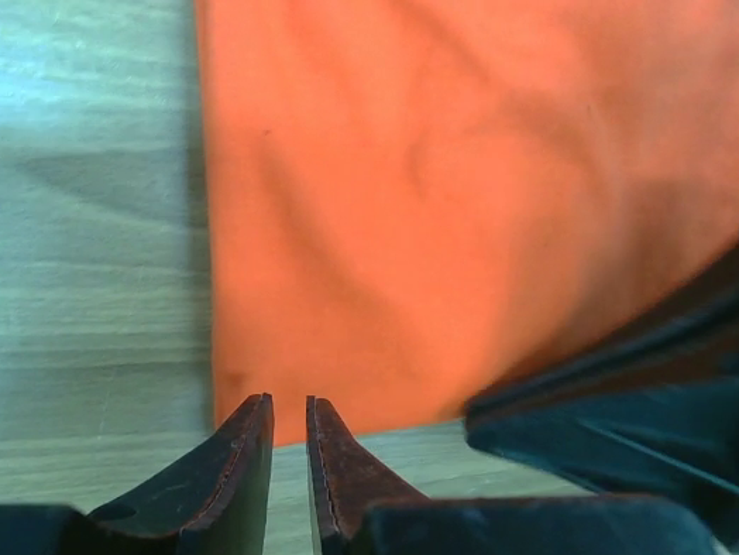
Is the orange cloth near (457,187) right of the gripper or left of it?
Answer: Right.
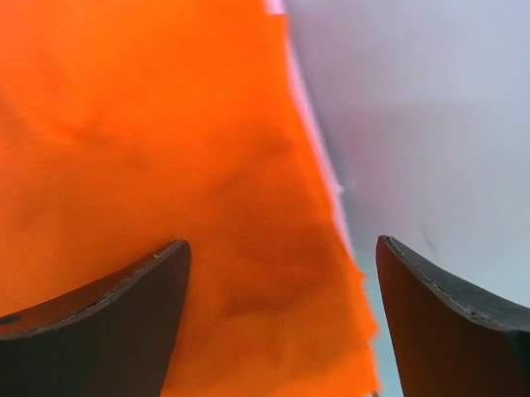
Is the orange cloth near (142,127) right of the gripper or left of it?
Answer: Left.
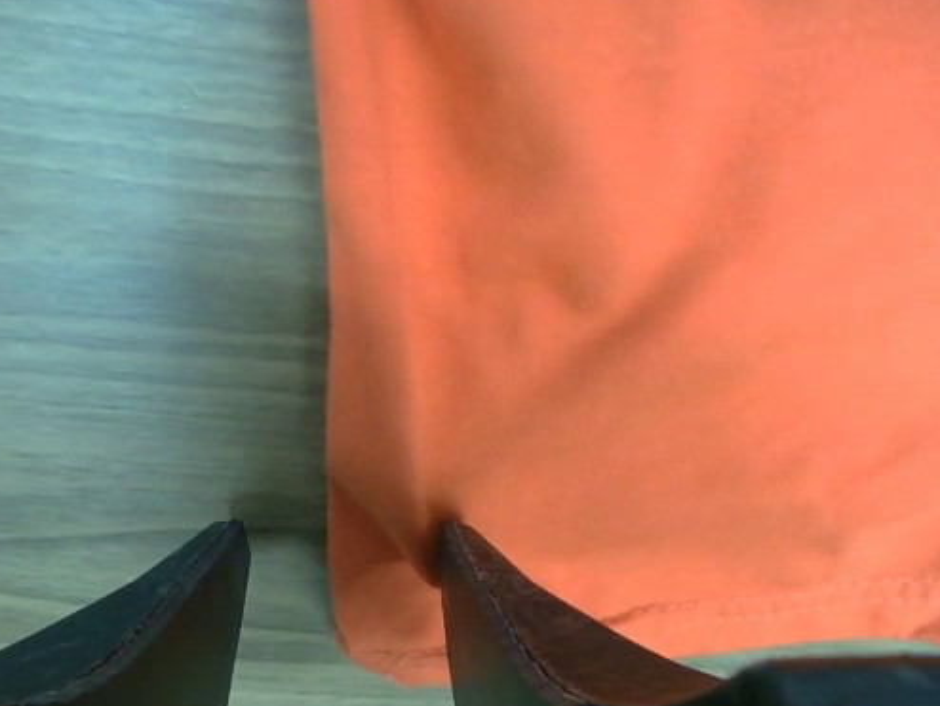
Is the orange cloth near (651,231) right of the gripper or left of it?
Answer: Right.
